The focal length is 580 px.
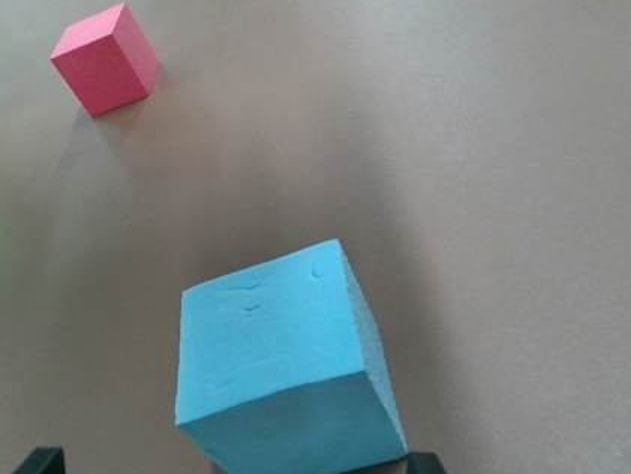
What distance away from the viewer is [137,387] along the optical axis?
10.69 inches

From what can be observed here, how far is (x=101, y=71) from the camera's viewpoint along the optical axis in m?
0.465

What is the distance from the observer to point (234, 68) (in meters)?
0.460

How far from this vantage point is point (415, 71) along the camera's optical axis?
0.374m

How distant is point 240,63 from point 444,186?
0.771 feet

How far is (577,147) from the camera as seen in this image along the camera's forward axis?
28.5 centimetres

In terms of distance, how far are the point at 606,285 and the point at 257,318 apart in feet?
0.454

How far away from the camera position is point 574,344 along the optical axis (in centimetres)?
22.0

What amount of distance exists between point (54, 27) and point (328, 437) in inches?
26.85

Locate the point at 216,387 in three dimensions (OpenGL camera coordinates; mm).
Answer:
(-31, -48, -181)

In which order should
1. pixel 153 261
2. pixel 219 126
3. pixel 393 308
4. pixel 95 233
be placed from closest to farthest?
pixel 393 308 < pixel 153 261 < pixel 95 233 < pixel 219 126

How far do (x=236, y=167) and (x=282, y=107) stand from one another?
0.196ft

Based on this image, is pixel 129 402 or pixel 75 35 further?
pixel 75 35

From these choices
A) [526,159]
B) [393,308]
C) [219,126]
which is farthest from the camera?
[219,126]

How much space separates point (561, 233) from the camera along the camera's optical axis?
0.256m

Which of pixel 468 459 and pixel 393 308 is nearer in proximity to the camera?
pixel 468 459

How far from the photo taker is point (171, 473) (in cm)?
23.5

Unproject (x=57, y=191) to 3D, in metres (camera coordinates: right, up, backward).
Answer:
(-0.193, 0.034, -0.423)

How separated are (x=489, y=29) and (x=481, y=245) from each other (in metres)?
0.181

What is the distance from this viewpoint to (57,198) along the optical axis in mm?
416

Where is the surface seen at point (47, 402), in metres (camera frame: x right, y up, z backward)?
(-0.136, -0.084, -0.283)

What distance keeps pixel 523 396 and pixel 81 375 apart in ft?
0.689

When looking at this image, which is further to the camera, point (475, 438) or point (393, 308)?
point (393, 308)
